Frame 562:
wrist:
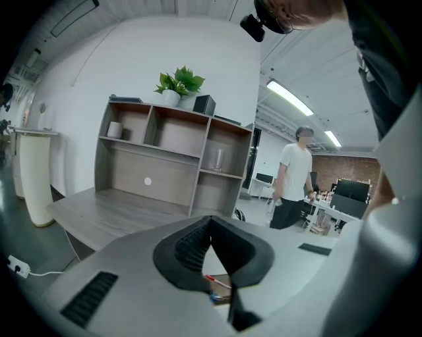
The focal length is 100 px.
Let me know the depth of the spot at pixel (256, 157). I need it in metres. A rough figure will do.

Maybe 3.4 m.

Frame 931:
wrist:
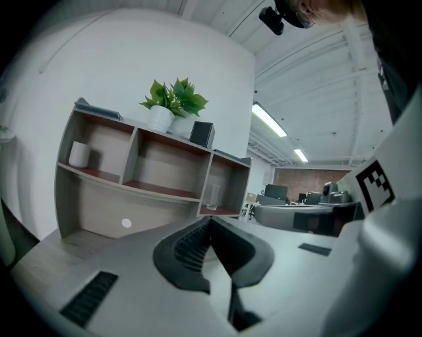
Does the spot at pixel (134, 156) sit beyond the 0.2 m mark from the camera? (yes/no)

Yes

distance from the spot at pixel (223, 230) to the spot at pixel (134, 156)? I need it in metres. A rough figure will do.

Around 0.4 m.

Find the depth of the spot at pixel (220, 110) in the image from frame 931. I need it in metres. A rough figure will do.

0.6 m.

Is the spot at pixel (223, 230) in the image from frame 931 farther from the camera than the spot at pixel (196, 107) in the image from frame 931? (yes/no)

No

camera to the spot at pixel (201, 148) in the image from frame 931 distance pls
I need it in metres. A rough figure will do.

It's 0.4 m away.

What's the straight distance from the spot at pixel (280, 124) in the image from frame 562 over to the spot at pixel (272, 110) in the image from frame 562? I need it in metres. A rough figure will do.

My estimate is 1.0 m.

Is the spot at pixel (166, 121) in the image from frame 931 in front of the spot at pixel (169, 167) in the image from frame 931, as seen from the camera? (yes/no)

Yes

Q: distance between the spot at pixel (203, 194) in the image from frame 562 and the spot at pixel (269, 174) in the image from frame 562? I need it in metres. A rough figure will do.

My estimate is 3.8 m.

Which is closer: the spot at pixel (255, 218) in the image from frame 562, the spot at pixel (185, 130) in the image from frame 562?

The closer one is the spot at pixel (185, 130) in the image from frame 562.

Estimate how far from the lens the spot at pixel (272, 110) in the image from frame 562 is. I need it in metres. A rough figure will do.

Close to 2.2 m.

